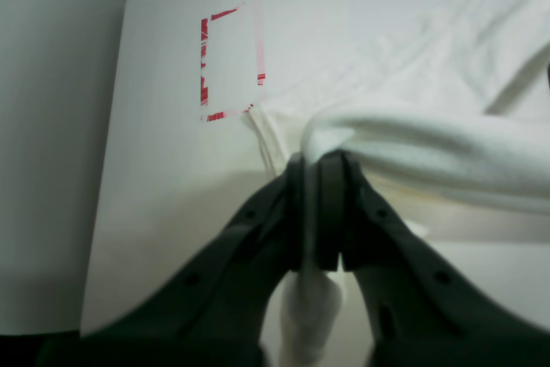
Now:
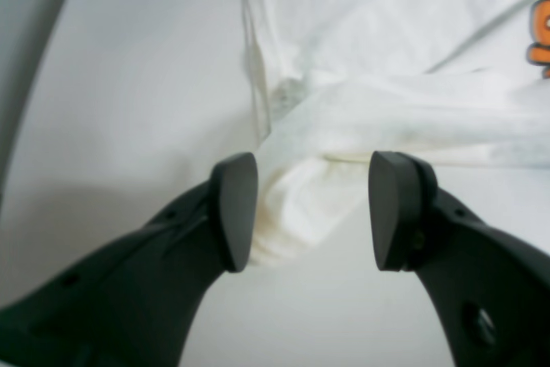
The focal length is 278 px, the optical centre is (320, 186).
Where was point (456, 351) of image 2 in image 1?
on the gripper
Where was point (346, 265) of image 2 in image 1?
out of view
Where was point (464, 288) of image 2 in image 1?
on the gripper
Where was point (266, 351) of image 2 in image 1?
out of view
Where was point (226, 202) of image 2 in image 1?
on the gripper
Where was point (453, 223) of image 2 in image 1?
on the gripper
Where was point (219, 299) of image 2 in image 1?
out of view
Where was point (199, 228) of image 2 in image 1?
on the gripper
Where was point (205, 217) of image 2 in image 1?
on the gripper
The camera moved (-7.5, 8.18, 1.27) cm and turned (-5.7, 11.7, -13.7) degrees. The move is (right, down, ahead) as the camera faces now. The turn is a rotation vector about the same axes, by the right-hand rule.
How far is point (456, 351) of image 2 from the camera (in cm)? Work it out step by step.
Match in image 1: it moves with the camera, so can't triangulate
Estimated depth ≈ 7.5 cm
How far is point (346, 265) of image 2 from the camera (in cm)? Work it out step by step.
Match in image 1: out of view, so can't triangulate
Estimated depth ≈ 19.8 cm
